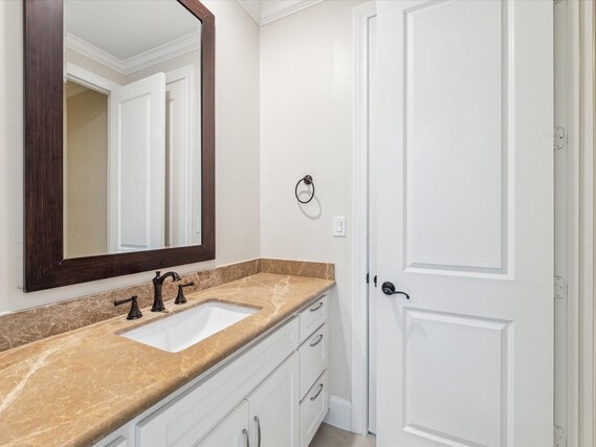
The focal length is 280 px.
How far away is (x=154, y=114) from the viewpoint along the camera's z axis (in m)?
1.32

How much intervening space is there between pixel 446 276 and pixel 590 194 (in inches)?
24.7

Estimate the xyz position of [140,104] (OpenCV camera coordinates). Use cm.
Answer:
(-69, -53, 126)

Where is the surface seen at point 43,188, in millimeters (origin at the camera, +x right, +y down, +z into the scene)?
(-823, -112, 936)

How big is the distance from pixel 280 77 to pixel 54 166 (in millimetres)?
1437

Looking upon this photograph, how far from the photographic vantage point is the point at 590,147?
1.04 meters

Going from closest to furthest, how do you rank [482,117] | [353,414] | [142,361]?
[142,361], [482,117], [353,414]

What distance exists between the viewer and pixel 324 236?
176cm

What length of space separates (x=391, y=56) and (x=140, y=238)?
1477 mm

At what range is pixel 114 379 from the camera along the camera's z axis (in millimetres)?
700

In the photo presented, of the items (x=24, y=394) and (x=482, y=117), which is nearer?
(x=24, y=394)

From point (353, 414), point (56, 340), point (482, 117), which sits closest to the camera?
point (56, 340)

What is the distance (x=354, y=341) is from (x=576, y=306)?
1050mm

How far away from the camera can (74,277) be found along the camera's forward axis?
1017mm

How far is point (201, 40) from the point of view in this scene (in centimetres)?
152

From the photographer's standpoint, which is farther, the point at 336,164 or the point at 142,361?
the point at 336,164

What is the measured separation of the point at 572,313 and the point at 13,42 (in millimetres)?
2195

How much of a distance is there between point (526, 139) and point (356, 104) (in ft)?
2.86

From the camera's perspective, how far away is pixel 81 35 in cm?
105

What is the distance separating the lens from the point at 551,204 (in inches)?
42.2

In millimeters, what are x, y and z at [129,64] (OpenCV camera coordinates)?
(-720, -683, 1221)

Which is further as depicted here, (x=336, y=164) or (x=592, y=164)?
(x=336, y=164)

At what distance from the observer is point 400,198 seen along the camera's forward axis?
1.35 meters
